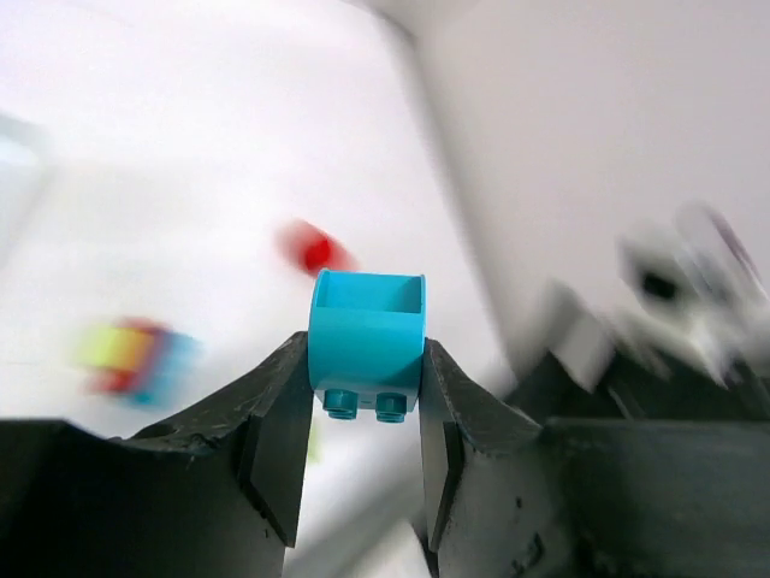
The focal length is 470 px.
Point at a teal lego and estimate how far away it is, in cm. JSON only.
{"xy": [367, 316], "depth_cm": 13.1}
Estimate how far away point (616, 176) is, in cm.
69.8
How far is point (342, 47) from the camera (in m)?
0.740
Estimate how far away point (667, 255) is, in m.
0.288
